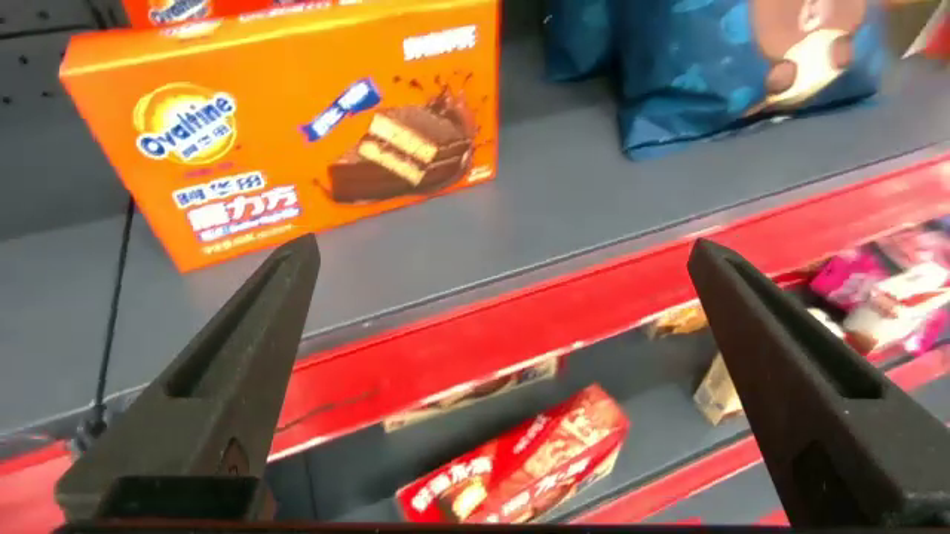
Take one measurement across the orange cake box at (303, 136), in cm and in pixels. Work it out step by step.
Actual size ≈ 18.2 cm
Edge pixels: (94, 136), (498, 136)
Size in pixels = 498 − 94 = 404 px
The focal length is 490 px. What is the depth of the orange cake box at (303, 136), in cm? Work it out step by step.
Distance = focal length × actual size ÷ size in pixels = 490 × 18.2 ÷ 404 = 22.1 cm
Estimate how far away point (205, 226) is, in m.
0.232
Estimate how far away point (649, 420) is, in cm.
63.2
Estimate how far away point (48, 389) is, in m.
0.196
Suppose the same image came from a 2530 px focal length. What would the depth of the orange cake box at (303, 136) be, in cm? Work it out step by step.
Distance = focal length × actual size ÷ size in pixels = 2530 × 18.2 ÷ 404 = 114.0 cm
